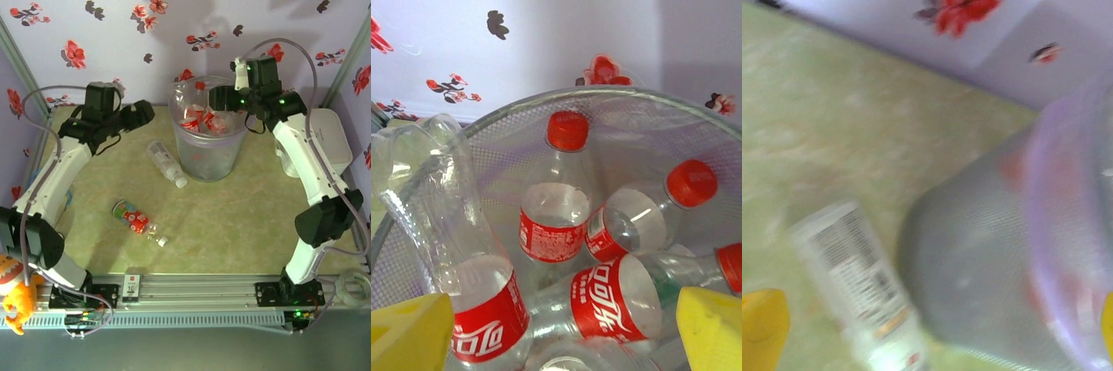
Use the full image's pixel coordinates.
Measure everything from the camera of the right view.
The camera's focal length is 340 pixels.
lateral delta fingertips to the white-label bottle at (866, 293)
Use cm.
Left 6.8 cm.
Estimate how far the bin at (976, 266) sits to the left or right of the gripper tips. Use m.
Right 0.024 m.
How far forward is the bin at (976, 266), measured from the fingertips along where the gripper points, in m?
Around 0.134 m.
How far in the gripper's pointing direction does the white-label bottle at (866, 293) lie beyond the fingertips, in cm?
Around 14.2 cm.
